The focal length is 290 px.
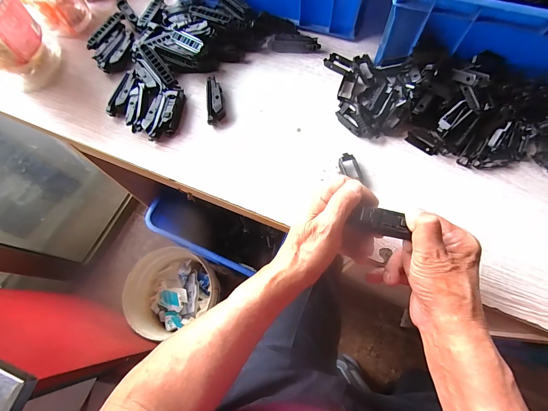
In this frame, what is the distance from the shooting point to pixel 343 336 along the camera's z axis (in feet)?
3.320

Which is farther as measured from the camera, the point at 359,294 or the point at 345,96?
the point at 359,294

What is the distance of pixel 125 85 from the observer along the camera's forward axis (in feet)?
1.413

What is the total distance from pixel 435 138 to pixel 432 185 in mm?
67

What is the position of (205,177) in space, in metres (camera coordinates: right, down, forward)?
(-0.093, -0.039, 0.399)

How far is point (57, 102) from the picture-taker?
1.472 feet

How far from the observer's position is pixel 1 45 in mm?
397

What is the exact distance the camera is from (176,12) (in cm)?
47.8

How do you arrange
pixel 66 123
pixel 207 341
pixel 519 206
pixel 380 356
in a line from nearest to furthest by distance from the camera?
pixel 207 341 → pixel 519 206 → pixel 66 123 → pixel 380 356

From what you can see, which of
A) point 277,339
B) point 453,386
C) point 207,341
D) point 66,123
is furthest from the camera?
point 277,339

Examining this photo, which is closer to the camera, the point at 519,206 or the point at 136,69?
the point at 519,206

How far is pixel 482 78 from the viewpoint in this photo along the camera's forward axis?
0.352 m

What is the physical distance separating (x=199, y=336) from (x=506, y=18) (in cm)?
49.1

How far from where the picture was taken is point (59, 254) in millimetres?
1171

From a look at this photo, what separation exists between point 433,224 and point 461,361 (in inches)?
4.47

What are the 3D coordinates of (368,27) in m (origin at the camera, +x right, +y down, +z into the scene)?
(0.154, -0.293, 0.479)

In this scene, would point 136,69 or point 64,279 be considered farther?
point 64,279

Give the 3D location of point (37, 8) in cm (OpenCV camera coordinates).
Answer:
(-37.2, -31.0, 45.9)

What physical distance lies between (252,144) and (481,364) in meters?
0.345

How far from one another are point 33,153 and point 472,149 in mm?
958

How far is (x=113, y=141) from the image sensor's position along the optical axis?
413 mm

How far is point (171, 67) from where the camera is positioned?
0.452m

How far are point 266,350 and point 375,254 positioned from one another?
26.5cm
